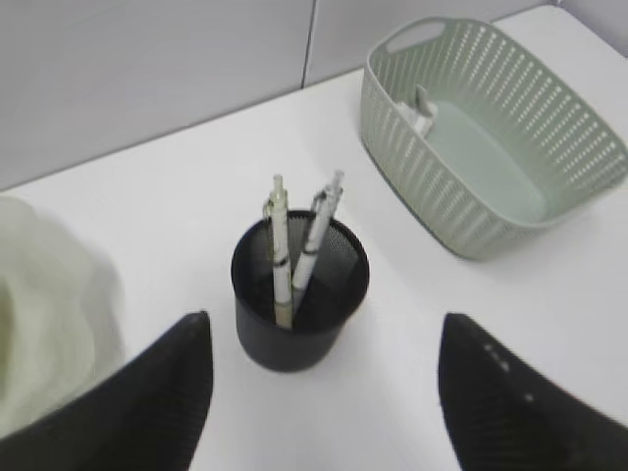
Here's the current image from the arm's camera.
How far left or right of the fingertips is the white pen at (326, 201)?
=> 0.3 centimeters right
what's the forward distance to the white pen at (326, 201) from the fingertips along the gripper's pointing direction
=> 17.0 centimeters
